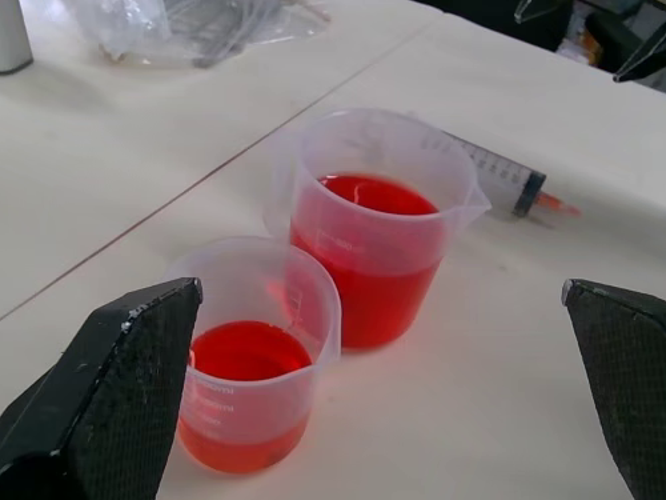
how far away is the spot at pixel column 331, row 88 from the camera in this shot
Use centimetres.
about 50.5 centimetres

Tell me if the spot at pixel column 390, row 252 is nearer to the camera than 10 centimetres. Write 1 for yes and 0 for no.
0

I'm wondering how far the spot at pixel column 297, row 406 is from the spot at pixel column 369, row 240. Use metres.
about 0.080 metres

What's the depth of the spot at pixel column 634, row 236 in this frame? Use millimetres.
about 413 millimetres

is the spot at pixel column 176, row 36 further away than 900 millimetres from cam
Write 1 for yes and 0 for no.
0

